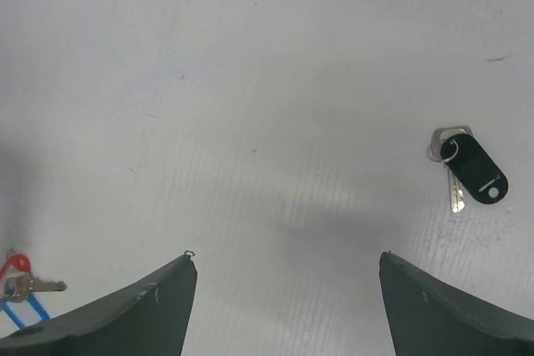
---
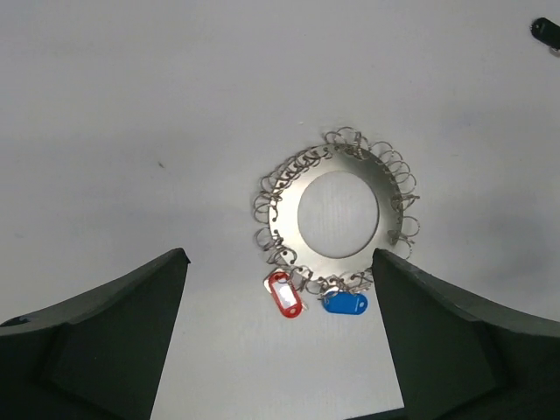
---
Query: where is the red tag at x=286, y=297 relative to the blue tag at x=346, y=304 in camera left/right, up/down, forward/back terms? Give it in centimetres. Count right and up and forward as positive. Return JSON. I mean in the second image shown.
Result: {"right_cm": -6.0, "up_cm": 0.9, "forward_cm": -1.2}
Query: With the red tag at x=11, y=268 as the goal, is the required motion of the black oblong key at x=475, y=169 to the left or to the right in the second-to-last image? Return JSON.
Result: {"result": "left"}
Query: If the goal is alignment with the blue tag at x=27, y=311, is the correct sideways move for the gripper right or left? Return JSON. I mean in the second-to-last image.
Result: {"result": "left"}
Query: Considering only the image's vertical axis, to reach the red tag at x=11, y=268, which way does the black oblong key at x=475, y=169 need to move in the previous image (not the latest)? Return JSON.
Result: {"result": "down"}
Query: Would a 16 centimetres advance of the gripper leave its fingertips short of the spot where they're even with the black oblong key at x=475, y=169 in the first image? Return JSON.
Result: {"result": false}
